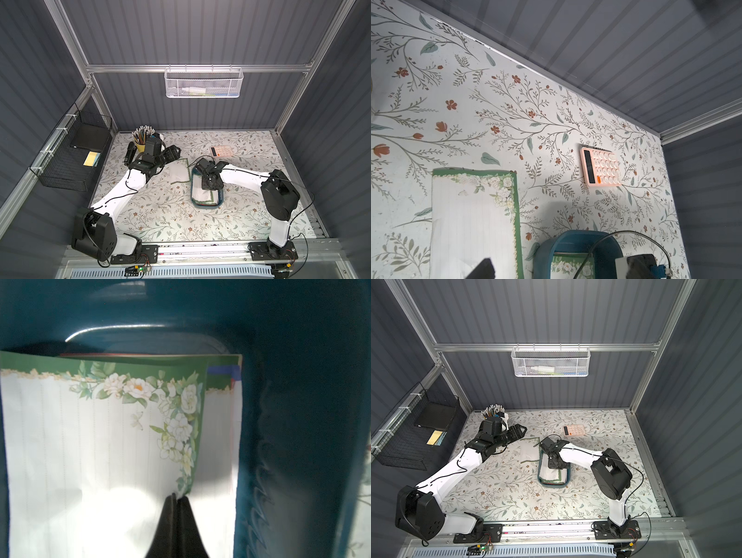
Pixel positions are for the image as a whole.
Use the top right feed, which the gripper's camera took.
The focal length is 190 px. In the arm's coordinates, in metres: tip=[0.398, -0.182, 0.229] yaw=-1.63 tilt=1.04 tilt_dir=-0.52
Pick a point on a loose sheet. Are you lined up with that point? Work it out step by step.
Loose sheet: at (473, 226)
Going straight down, the gripper lands at: (465, 257)
Offset right in the picture ≈ 0.004 m
Offset up in the picture ≈ 0.035 m
Picture right, in the arm's axes = (cos(yaw), sin(yaw)) = (cos(-1.63), sin(-1.63)) = (-0.059, -0.998)
Picture up, in the arm's axes = (-sin(yaw), cos(yaw)) = (0.998, -0.059)
Move = offset right × picture right + offset up × picture up = 0.004 × (-0.059, -0.998) + 0.035 × (0.998, -0.059) = (0.035, -0.006) m
Target = tip + move = (0.398, -0.182) + (0.035, -0.006) = (0.433, -0.188) m
Distance to move = √(0.035² + (-0.006)²) = 0.036 m
Lined up (within 0.02 m)? 0.036 ≥ 0.02, so no
